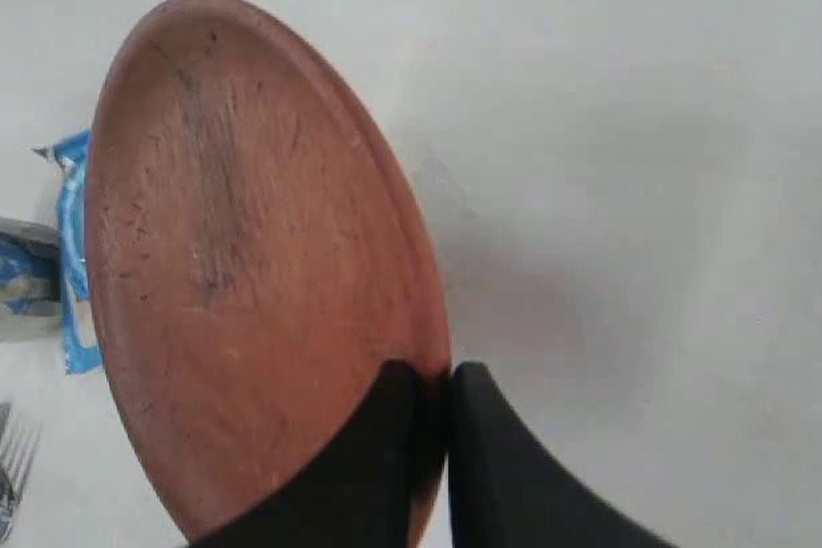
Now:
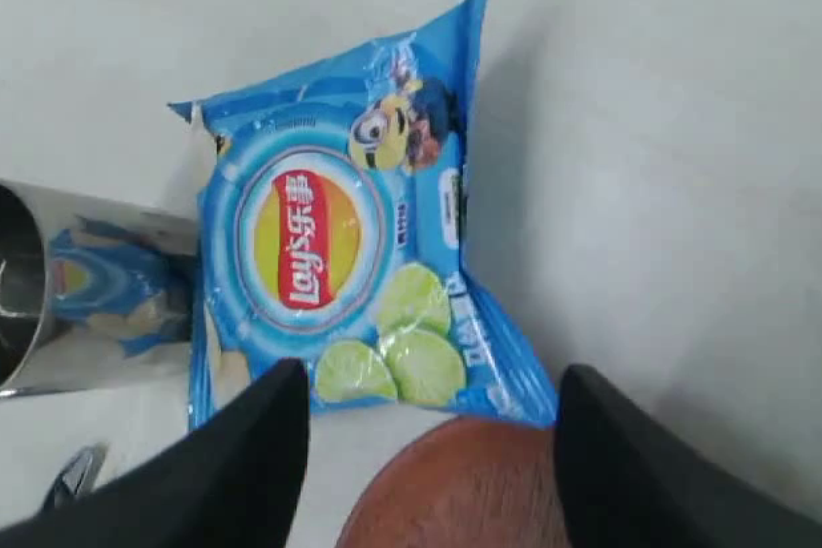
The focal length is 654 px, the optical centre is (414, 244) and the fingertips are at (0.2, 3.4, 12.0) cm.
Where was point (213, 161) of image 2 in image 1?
[62, 181]
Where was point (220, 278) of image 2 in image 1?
[71, 254]
